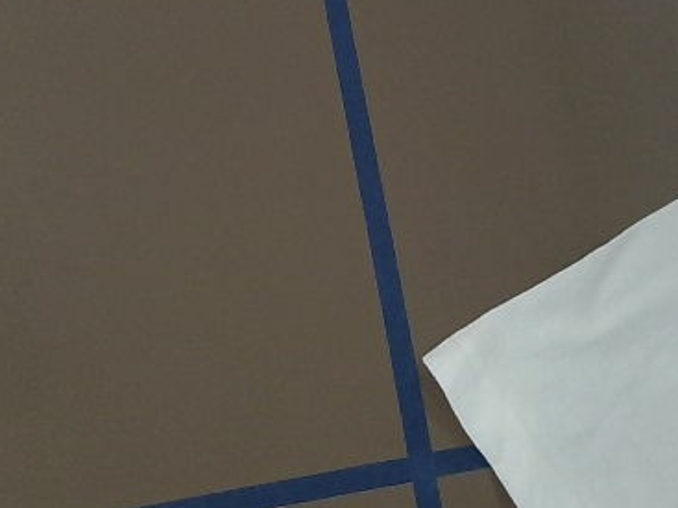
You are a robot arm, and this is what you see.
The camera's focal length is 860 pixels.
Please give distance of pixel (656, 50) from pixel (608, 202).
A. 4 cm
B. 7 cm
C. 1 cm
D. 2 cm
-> B
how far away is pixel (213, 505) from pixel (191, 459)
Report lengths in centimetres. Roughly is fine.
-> 2 cm
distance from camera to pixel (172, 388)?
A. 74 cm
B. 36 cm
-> B
